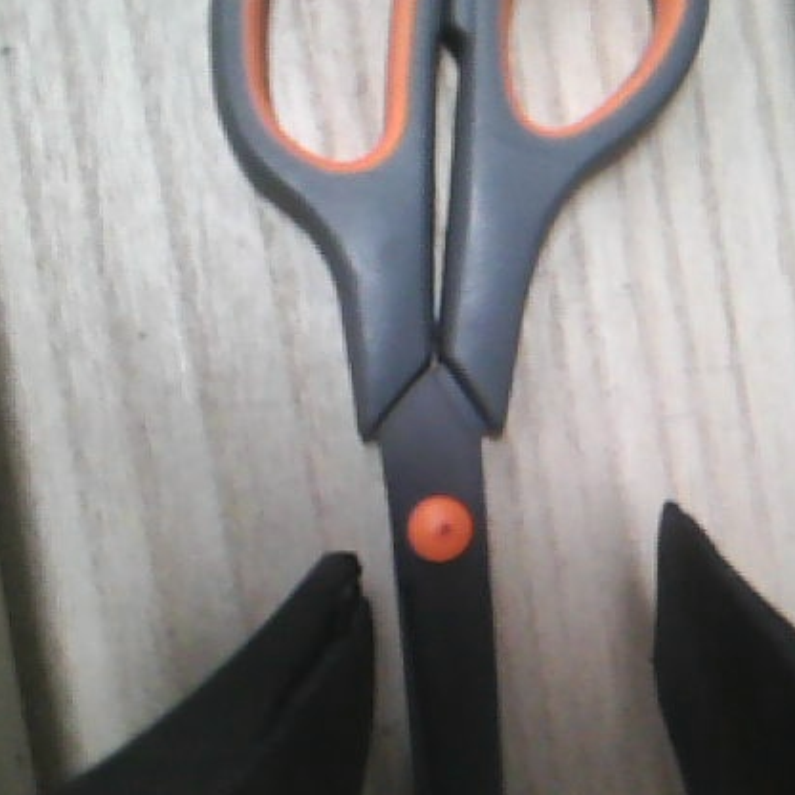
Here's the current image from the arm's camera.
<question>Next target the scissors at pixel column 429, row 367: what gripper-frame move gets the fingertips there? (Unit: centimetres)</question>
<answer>1.5 centimetres left; 1.9 centimetres up; 3.7 centimetres forward.</answer>
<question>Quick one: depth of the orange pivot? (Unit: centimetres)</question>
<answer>Approximately 14.1 centimetres.</answer>
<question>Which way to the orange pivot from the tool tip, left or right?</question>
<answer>Left.</answer>
